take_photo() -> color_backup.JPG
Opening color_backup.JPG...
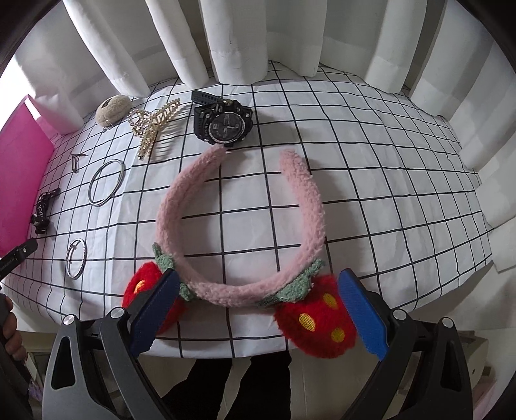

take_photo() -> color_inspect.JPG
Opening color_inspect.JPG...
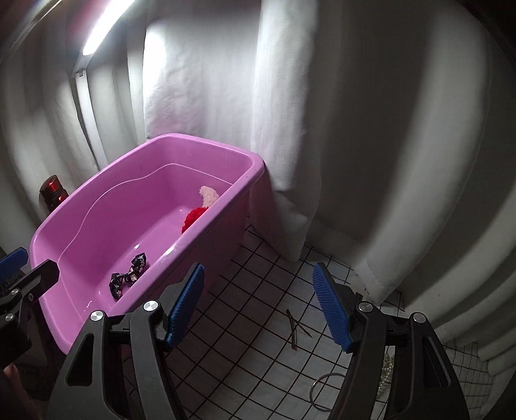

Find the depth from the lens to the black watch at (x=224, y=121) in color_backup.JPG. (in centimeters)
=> 18
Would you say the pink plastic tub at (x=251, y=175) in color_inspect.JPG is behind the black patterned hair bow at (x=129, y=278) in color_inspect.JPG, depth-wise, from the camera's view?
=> No
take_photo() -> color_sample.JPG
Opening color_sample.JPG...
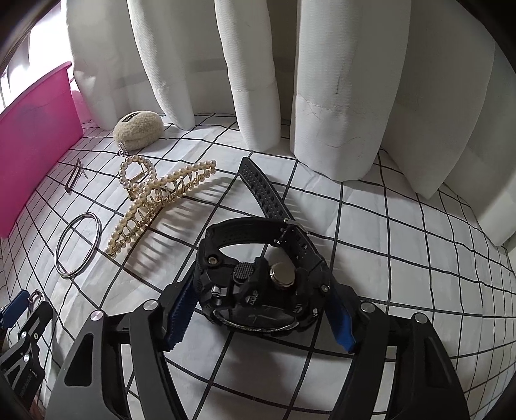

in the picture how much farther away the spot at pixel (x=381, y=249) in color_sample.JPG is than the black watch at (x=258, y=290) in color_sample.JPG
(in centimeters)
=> 6
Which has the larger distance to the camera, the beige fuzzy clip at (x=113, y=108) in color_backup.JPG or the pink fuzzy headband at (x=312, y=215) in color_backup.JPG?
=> beige fuzzy clip
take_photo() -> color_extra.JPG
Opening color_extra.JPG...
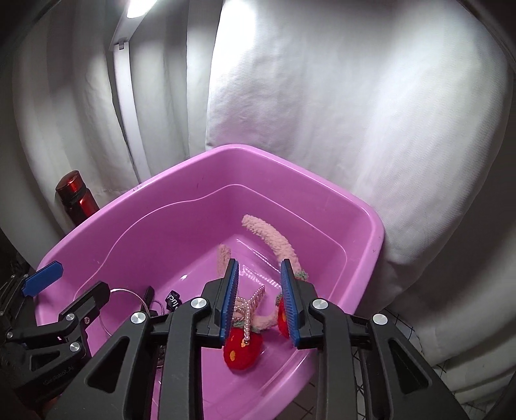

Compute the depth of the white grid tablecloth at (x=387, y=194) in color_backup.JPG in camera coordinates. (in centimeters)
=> 19
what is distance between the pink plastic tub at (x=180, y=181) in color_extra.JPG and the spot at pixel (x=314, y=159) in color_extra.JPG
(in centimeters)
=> 19
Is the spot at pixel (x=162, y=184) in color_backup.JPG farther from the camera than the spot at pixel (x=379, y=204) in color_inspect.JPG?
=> No
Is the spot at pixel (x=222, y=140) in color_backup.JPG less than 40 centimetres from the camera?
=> Yes
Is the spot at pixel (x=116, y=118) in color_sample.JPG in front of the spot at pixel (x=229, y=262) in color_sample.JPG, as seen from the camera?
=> No
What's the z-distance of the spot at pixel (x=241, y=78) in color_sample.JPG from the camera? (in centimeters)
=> 13
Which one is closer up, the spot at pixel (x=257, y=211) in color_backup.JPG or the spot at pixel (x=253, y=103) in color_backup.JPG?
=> spot at pixel (x=257, y=211) in color_backup.JPG
